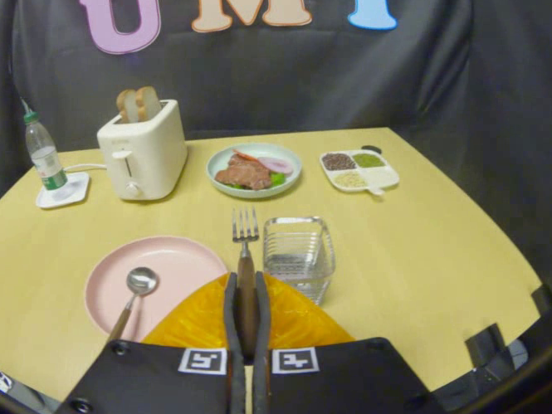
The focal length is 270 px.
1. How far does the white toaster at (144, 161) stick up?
I'd say 170 mm.
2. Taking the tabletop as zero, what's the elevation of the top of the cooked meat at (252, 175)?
Its top is 44 mm up.
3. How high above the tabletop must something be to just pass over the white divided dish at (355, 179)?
Its top is 21 mm up.
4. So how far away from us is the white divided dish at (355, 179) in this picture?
Its depth is about 530 mm.
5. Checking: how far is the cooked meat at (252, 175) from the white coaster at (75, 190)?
It's about 432 mm.
